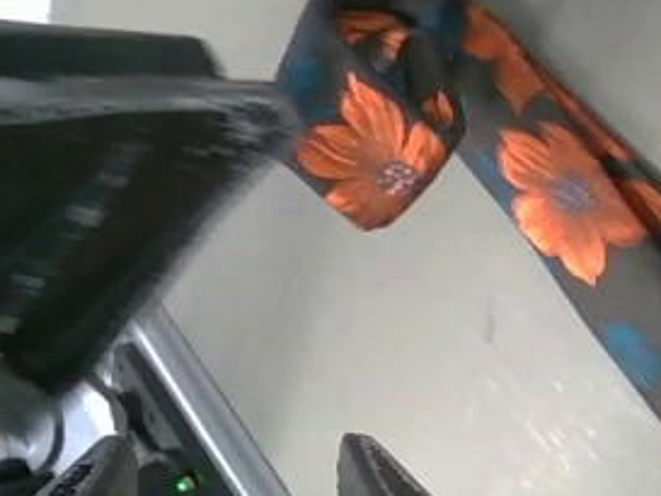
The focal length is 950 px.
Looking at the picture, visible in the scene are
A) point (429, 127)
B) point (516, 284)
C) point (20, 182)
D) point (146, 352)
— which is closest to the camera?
point (20, 182)

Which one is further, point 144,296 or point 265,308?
point 265,308

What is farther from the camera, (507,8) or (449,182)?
(449,182)

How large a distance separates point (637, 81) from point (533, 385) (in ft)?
0.305

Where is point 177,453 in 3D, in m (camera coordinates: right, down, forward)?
(-0.080, 0.108, 0.486)

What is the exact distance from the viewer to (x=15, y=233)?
6.83 inches

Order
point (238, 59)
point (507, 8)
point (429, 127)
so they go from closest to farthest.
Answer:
point (429, 127) < point (507, 8) < point (238, 59)

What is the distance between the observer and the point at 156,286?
0.621ft

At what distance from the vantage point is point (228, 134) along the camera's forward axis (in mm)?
192

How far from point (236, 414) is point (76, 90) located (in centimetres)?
29.6

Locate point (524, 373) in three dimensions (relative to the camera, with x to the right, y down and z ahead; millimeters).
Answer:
(55, 37, 276)

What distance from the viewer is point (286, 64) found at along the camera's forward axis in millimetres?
221

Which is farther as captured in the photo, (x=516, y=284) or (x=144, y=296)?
(x=516, y=284)

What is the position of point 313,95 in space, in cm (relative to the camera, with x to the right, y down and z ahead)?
(-0.4, -3.3, 21.3)

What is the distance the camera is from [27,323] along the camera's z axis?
7.06 inches

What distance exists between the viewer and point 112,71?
0.682ft

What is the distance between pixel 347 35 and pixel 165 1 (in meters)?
0.206

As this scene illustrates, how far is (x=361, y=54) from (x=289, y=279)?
0.562ft

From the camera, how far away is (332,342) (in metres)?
0.358

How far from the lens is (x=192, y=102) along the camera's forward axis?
0.185 m

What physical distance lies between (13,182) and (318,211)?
0.182 m

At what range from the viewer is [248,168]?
7.78 inches

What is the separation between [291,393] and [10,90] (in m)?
0.249
